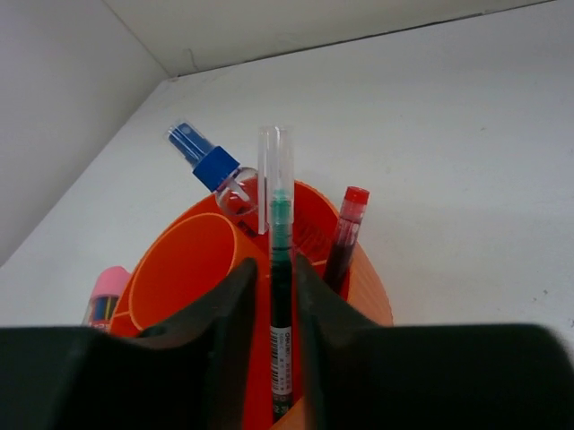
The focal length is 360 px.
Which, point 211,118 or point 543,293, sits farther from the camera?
point 211,118

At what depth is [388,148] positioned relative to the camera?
0.30 m

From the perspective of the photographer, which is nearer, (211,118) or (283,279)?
(283,279)

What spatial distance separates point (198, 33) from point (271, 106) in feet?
0.96

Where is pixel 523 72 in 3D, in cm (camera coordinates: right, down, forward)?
(18.9, -11.7, 28.2)

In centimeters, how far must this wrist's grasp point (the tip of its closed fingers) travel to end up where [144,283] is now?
6.9

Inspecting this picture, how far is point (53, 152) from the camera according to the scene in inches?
25.46

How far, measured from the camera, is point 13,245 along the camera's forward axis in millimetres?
622

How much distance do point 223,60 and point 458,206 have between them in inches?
21.91

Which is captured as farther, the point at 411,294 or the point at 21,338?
the point at 411,294

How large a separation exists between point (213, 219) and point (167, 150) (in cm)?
39.6

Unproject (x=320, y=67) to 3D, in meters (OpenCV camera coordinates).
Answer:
(0.040, -0.190, 0.447)

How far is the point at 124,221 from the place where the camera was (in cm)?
45.4

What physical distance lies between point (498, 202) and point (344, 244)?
141 millimetres

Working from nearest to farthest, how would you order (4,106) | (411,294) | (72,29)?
(411,294)
(4,106)
(72,29)

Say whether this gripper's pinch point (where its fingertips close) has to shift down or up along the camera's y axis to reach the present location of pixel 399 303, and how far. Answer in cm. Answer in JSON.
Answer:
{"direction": "down", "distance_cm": 3.4}

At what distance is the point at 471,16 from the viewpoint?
380 millimetres

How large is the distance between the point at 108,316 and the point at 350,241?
24.5cm

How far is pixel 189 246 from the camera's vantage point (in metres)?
0.18

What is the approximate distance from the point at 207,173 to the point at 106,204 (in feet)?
1.30

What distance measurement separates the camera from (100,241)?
454mm

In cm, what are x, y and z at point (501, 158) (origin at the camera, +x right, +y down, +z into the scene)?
(14.9, -4.2, 24.5)

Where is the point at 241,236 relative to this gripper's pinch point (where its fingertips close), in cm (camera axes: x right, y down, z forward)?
(-1.5, -1.1, 0.7)

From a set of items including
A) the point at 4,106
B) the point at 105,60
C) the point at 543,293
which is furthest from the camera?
the point at 105,60

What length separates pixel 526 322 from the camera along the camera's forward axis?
182 millimetres

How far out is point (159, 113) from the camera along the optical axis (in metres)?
0.64

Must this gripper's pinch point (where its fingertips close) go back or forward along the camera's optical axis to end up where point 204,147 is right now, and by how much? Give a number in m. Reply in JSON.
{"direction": "forward", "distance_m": 0.040}
